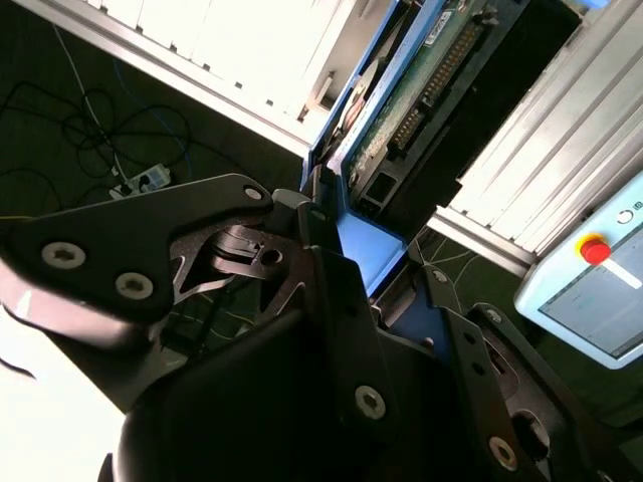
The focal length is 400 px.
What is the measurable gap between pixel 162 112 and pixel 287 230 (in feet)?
4.416

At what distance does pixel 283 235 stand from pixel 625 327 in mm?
627

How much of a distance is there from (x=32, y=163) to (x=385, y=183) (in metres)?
1.652

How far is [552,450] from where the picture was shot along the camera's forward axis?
0.094 m

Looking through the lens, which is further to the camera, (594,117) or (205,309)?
(205,309)

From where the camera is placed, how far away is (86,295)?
2.51 inches

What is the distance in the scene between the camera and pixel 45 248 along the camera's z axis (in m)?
0.067

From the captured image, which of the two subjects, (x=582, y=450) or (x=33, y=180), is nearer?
(x=582, y=450)

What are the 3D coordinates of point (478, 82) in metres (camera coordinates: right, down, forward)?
(0.045, -0.044, 0.112)

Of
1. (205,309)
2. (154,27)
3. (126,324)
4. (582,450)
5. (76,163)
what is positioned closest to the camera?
(126,324)

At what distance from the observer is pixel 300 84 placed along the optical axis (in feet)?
1.465

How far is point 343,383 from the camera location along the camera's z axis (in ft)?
0.222

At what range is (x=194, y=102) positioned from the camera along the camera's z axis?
1277 mm

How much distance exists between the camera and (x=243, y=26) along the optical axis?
42.0 cm

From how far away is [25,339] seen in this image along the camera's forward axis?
0.066 meters

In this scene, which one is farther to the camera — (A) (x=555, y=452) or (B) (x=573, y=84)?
(B) (x=573, y=84)

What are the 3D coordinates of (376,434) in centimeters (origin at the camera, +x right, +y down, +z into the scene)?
(0.9, 3.1, 6.3)

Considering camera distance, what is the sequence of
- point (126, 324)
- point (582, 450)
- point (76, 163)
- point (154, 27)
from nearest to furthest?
point (126, 324) < point (582, 450) < point (154, 27) < point (76, 163)

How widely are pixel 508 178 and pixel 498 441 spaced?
470mm

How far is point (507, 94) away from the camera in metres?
0.112

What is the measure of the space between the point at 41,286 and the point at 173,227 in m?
0.028

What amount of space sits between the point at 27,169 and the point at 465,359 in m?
1.719

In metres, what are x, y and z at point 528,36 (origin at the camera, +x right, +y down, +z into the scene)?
(0.056, -0.054, 0.105)
